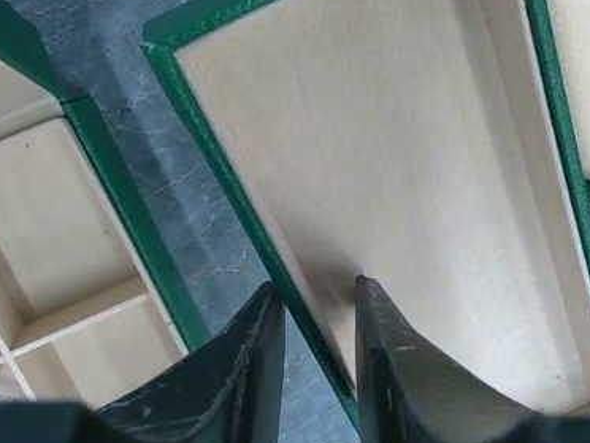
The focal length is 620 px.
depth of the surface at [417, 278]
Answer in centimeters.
17.8 centimeters.
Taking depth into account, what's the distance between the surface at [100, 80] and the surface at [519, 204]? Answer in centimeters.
19.4 centimeters.
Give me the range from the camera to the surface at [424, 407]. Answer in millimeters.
73 millimeters.
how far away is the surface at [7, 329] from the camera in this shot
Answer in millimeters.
274 millimeters.
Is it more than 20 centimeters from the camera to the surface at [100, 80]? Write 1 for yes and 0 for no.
1
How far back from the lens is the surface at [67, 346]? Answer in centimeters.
30.3 centimeters.
